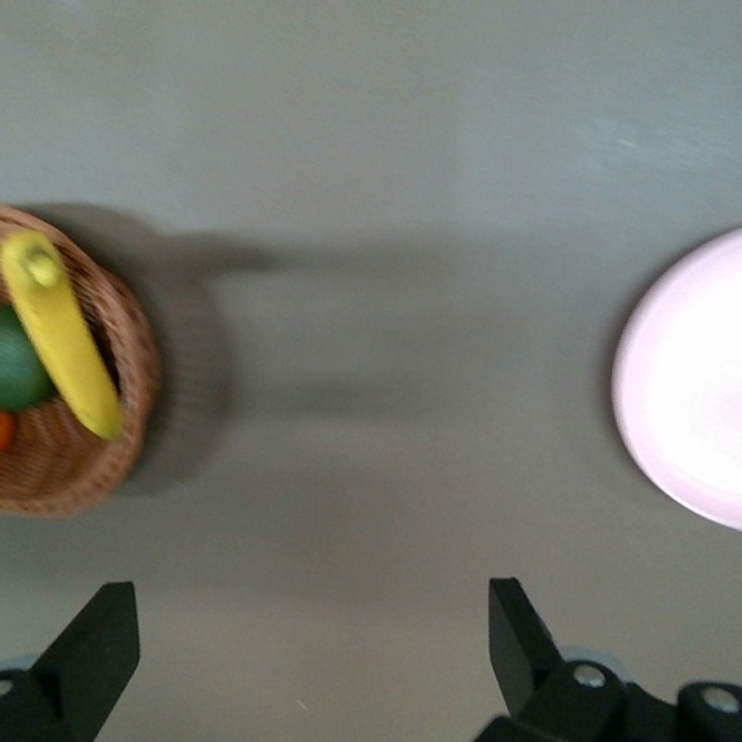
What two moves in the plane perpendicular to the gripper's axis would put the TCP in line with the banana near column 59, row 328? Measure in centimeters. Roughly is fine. Left by 19cm, up by 6cm
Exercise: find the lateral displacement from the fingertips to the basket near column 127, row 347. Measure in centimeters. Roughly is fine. Left by 14cm
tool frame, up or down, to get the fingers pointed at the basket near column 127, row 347 Up
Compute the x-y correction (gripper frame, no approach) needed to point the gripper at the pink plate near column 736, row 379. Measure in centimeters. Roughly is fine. Right by 26cm, up by 3cm
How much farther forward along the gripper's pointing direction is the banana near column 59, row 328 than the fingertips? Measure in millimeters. 261mm
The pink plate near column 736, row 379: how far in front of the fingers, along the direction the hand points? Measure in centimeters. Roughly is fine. 22cm
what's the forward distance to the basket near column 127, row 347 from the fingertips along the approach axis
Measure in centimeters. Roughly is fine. 26cm
